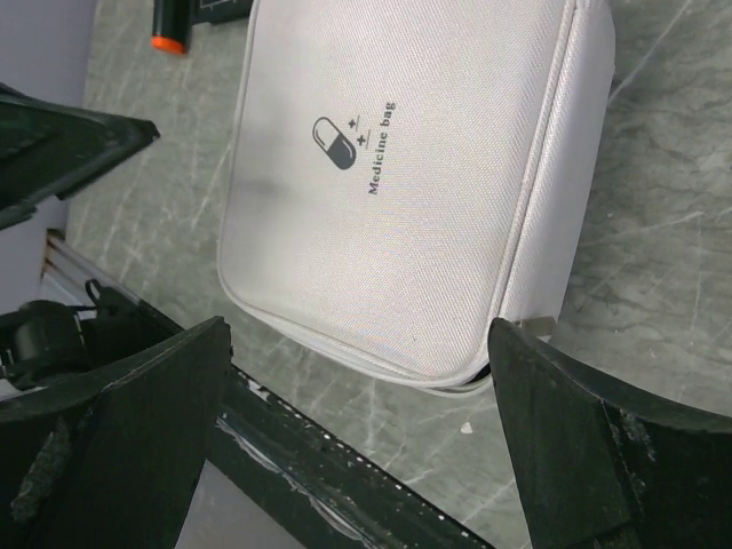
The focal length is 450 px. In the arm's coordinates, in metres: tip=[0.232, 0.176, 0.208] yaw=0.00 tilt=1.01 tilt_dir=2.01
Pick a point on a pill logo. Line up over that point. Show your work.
Pill logo: at (328, 137)
Spot straight below the gripper: (478, 307)
Offset right in the image ≈ -0.094 m
Offset up in the image ≈ 0.102 m
Image right, in the arm's axes = (cos(yaw), sin(yaw)) = (cos(0.00), sin(0.00)) = (1.000, 0.000)
Image up, in the arm's axes = (-sin(yaw), cos(yaw)) = (0.000, 1.000)
Move = offset right × image right + offset up × image up = -0.094 × (1.000, 0.000) + 0.102 × (0.000, 1.000) = (-0.094, 0.102) m
New position = tip + move = (0.232, 0.176) + (-0.094, 0.102) = (0.138, 0.278) m
Distance to move = √((-0.094)² + 0.102²) = 0.139 m
Lined up already (within 0.02 m)? 0.139 ≥ 0.02, so no
